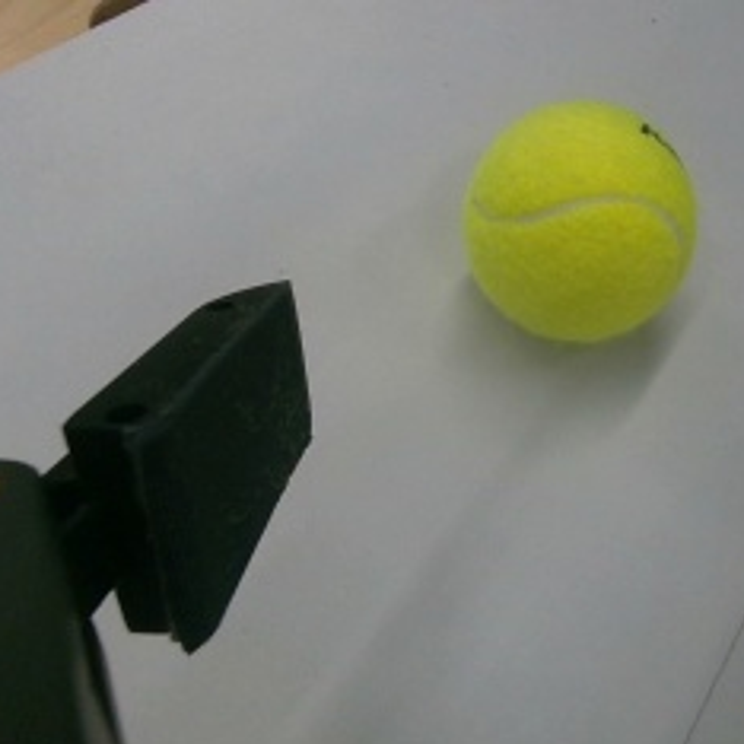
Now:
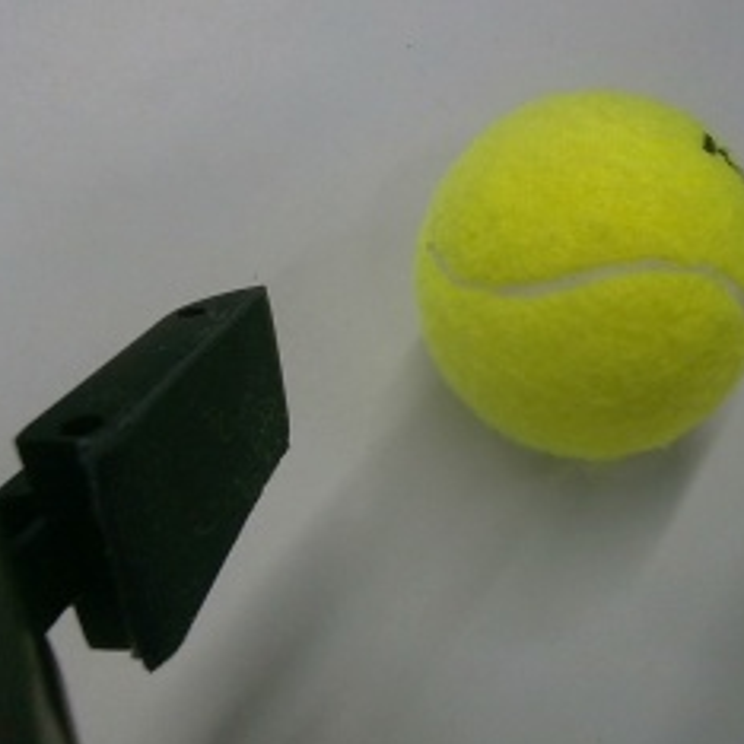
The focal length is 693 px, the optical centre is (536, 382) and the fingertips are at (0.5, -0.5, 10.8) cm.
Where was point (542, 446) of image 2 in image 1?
[547, 332]
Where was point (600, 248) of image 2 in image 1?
[576, 188]
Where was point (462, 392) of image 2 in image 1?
[493, 296]
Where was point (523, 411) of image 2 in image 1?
[533, 300]
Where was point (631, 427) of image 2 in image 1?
[604, 305]
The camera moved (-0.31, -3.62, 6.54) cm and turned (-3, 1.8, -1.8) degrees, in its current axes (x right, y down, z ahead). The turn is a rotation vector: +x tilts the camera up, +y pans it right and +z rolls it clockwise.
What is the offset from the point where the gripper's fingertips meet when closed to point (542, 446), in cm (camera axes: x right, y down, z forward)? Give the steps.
Match in image 1: (547, 332)
Lens distortion: small
Corrected for the turn = (547, 332) rotated by (3, -1.8, 1.8) degrees = (527, 295)
Shift in y = 295 - 446 = -151 px
Pixels from centre = 295 - 382 = -87 px
Depth = (focal length × move down - pixels from centre × move ahead) / shift = (693 × (-3.62) - (-87) × 6.54) / (-151) = (-2508.66 - (-568.98)) / (-151) = -1939.68 / (-151) = 12.8 cm
Right of the camera = (x - centre x) × depth / focal length = (542 - 536) × 12.8 / 693 = 0.1 cm
Down from the camera = (y - centre y) × depth / focal length = (446 - 382) × 12.8 / 693 = 1.2 cm
From the fingertips = (right, down, depth) - fingertips = (0.1, 1.2, 12.8) - (0.5, -0.5, 10.8) = (-0.4, 1.7, 2.0) cm
Would closing now pinch that exact spot? no
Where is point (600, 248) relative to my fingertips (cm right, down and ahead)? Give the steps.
Match in image 1: (576, 188)
Lens distortion: small
Corrected for the turn = (576, 188) rotated by (3, -1.8, 1.8) degrees = (561, 150)
Shift in y = 150 - 248 = -98 px
Pixels from centre = 150 - 382 = -232 px
Depth = (focal length × move down - pixels from centre × move ahead) / shift = (693 × (-3.62) - (-232) × 6.54) / (-98) = (-2508.66 - (-1517.28)) / (-98) = -991.38 / (-98) = 10.1 cm
Right of the camera = (x - centre x) × depth / focal length = (600 - 536) × 10.1 / 693 = 0.9 cm
Down from the camera = (y - centre y) × depth / focal length = (248 - 382) × 10.1 / 693 = -2.0 cm
From the fingertips = (right, down, depth) - fingertips = (0.9, -2.0, 10.1) - (0.5, -0.5, 10.8) = (0.4, -1.5, -0.7) cm
Would closing now pinch that exact spot? maybe
